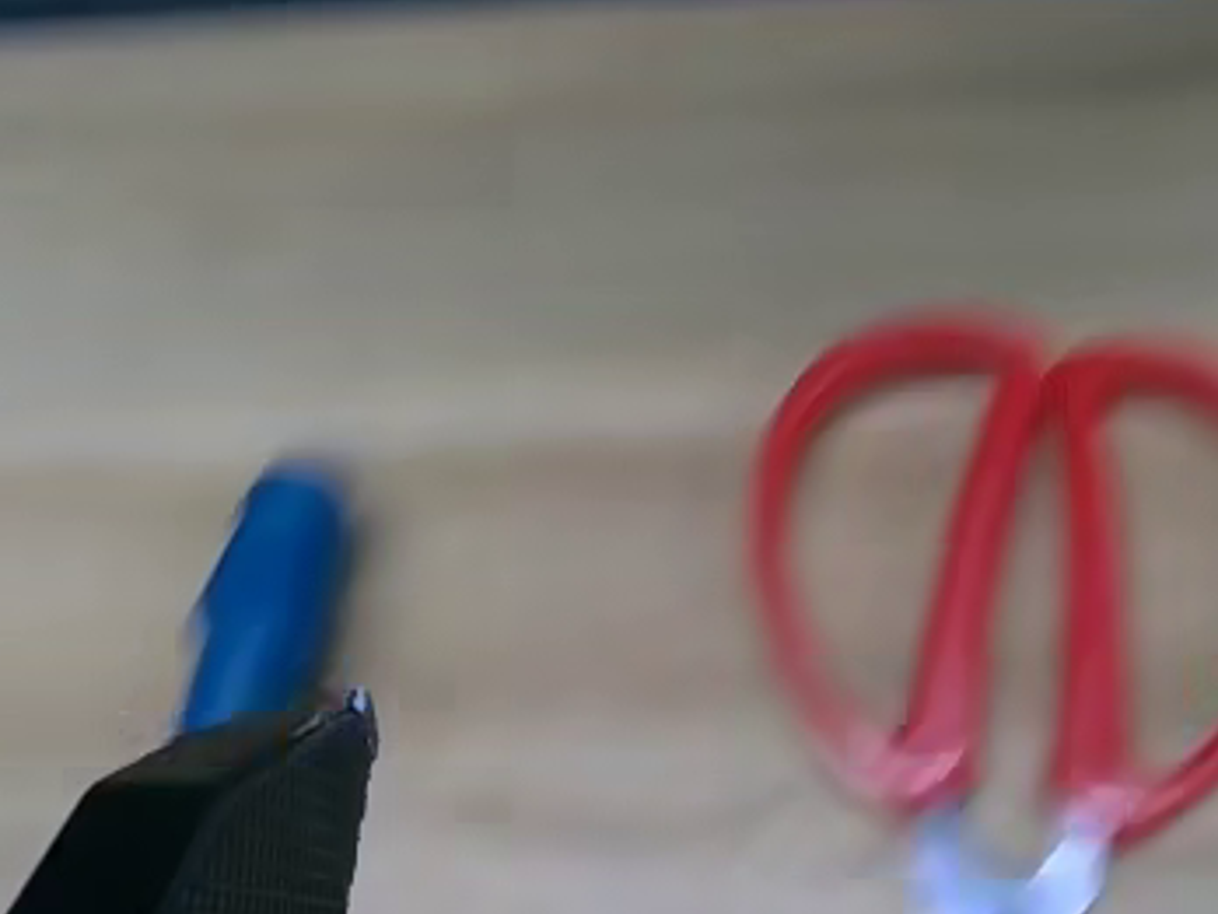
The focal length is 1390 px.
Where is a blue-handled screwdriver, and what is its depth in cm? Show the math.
Pixel: (271, 590)
Edge pixels: (203, 585), (340, 613)
Apparent size = sqrt((340 - 203)^2 + (613 - 585)^2) = 140 px
True size ≈ 2.3 cm
Distance from the camera = focal length * true size / apparent size = 1390 * 2.3 / 140 = 22.8 cm
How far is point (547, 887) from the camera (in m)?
0.21
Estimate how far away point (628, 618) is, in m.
0.23
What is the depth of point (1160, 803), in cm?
20.6
